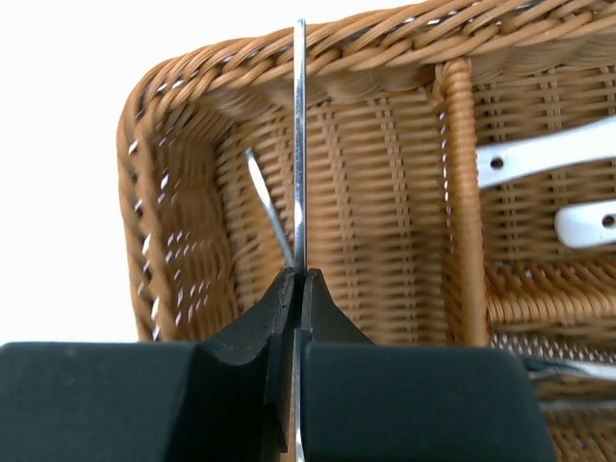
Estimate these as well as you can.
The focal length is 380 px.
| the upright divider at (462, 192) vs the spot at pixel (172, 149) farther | the spot at pixel (172, 149) |
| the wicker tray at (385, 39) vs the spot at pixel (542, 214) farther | the spot at pixel (542, 214) |
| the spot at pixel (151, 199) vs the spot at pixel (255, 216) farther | the spot at pixel (255, 216) |
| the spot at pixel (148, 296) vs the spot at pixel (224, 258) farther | the spot at pixel (224, 258) |
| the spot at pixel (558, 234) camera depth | 16.7 cm |
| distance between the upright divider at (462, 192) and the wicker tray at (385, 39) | 5.6 cm |
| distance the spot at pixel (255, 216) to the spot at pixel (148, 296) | 6.4 cm |
